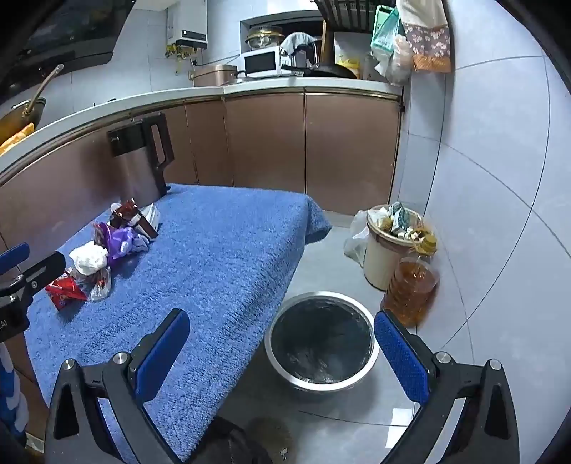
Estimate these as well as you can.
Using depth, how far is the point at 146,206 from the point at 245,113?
roughly 77.6 centimetres
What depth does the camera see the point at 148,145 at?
roughly 45.8 centimetres
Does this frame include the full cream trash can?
yes
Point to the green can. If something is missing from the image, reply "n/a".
n/a
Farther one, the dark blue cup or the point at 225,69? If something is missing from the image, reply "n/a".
n/a
